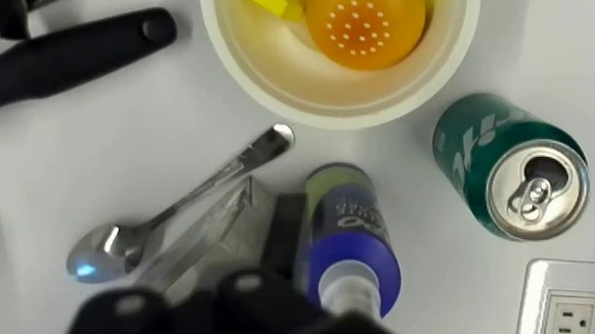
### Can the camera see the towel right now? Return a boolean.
false

